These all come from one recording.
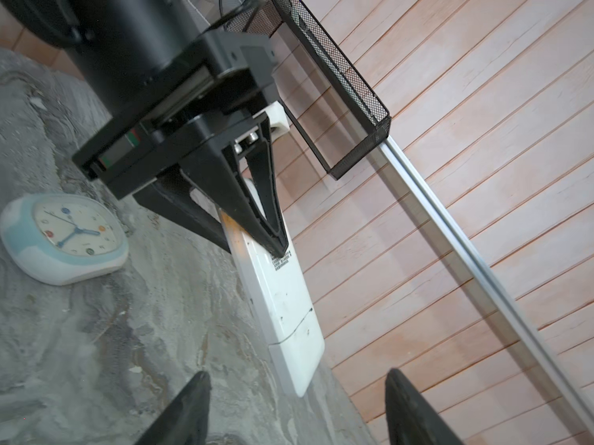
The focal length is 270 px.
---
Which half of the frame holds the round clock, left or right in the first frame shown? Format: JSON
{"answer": "left"}
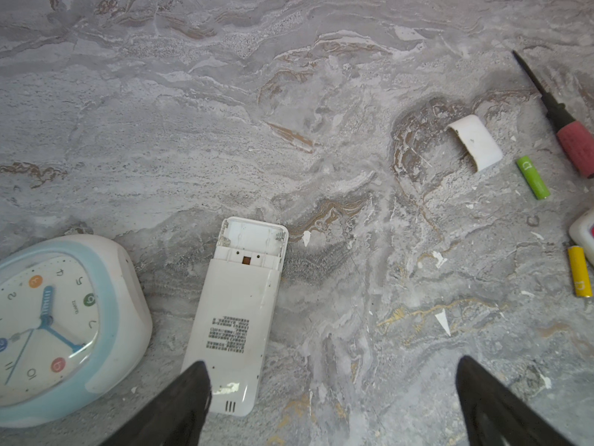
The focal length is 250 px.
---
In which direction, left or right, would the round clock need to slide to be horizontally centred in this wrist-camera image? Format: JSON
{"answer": "right"}
